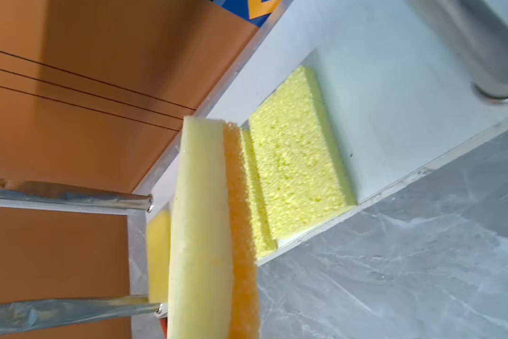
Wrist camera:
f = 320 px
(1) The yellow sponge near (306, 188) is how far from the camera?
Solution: 24.7cm from the camera.
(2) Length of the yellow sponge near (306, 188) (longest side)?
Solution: That's around 11.9cm.
